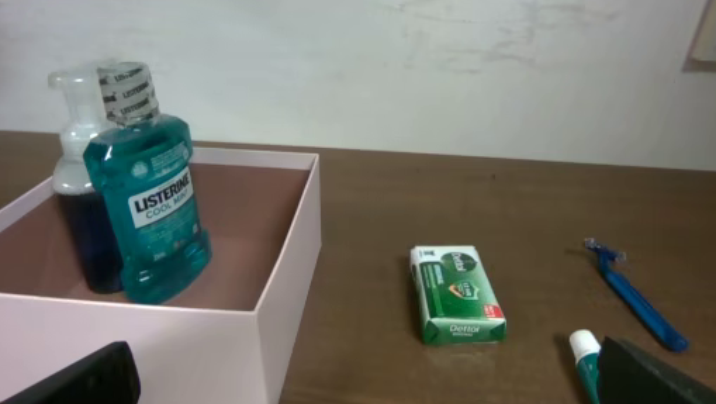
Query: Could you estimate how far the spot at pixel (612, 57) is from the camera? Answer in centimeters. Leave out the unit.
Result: 54.3
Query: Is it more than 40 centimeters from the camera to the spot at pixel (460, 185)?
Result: yes
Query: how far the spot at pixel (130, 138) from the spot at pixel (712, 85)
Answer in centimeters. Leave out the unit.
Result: 63.8
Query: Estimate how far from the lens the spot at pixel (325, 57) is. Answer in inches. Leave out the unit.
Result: 22.7
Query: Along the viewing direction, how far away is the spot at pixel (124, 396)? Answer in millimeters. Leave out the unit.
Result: 92
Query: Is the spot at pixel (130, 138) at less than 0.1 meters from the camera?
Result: no
